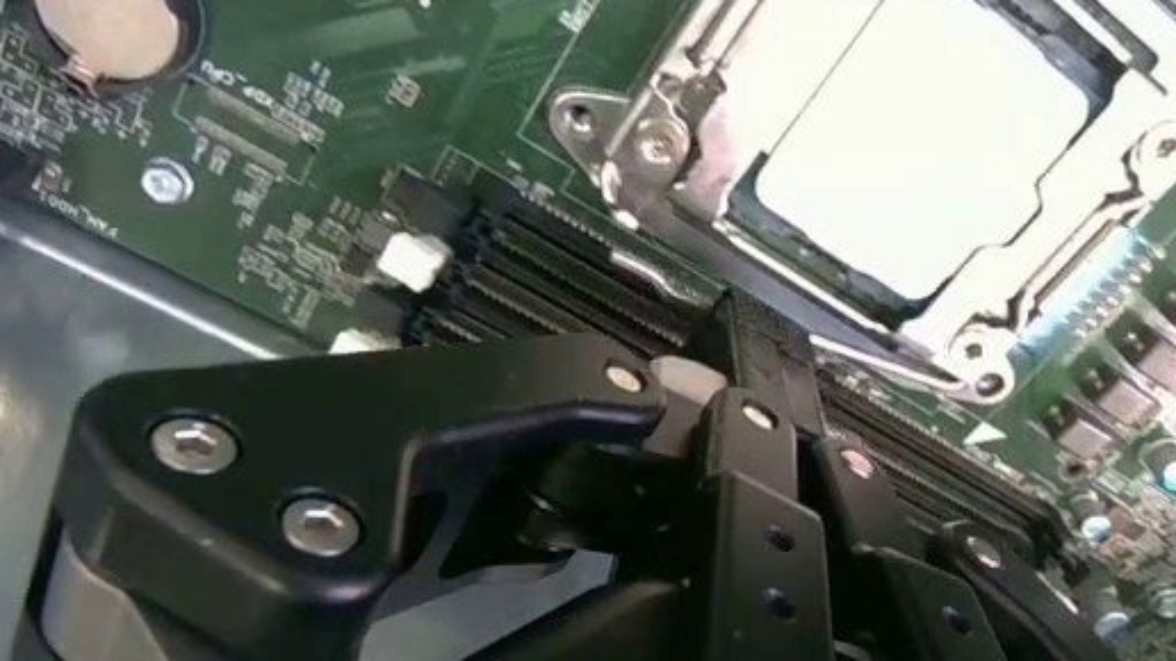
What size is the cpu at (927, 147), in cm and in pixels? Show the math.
Physical size ≈ 4.5 cm
Opposite edges: (841, 263), (1017, 28)
Size in the image = √((1017 − 841)² + (263 − 28)²) = 294 px
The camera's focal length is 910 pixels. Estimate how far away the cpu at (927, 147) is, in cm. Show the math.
Distance from the camera = focal length × physical size ÷ size in the image = 910 × 4.5 ÷ 294 = 13.9 cm
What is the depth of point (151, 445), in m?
0.07
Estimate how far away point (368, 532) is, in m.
0.07
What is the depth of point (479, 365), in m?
0.10
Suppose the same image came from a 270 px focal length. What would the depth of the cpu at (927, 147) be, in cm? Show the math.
Distance from the camera = focal length × physical size ÷ size in the image = 270 × 4.5 ÷ 294 = 4.1 cm
